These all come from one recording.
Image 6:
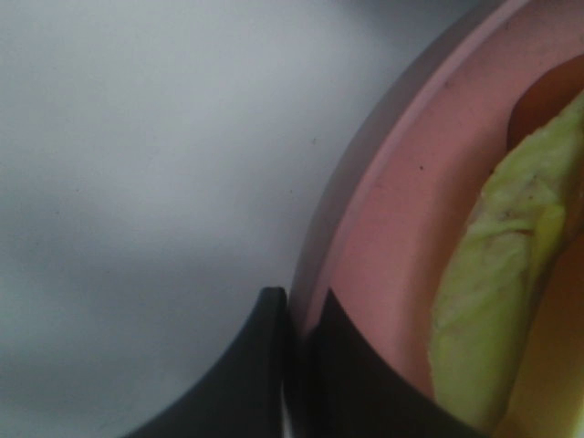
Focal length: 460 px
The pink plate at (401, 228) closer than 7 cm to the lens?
No.
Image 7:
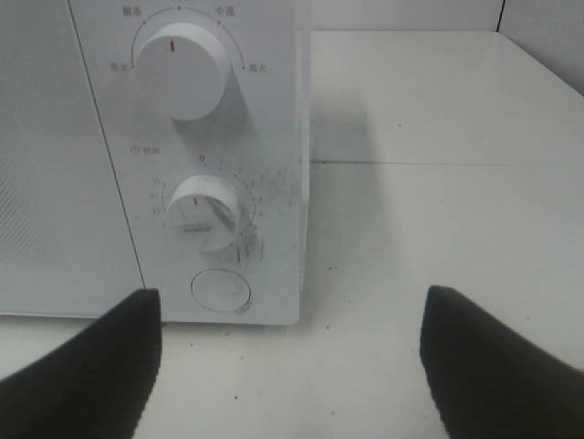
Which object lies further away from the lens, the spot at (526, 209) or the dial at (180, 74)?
The spot at (526, 209).
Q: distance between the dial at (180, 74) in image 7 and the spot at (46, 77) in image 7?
Around 7.0 cm.
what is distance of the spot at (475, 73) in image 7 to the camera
Around 76.2 cm.
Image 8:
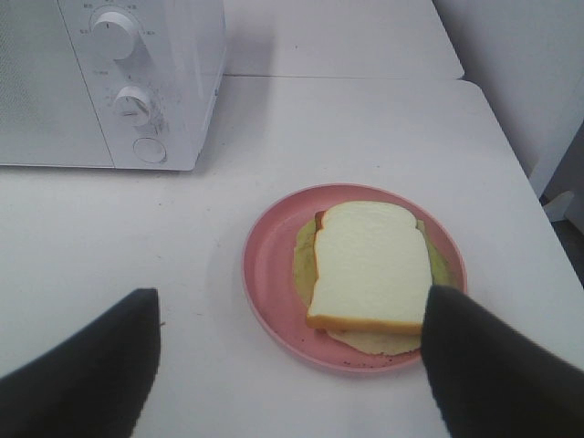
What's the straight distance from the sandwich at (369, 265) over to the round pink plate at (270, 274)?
Around 10.2 cm.
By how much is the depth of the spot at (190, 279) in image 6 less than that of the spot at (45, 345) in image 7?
8.3 cm.
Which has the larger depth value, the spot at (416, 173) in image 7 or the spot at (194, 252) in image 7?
The spot at (416, 173) in image 7.
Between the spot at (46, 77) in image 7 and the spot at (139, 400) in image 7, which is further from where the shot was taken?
The spot at (46, 77) in image 7.
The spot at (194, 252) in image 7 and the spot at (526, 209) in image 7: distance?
Around 32.5 cm.
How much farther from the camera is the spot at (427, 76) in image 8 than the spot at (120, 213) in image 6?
52.4 cm.
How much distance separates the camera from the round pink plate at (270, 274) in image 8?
Around 44.6 cm.
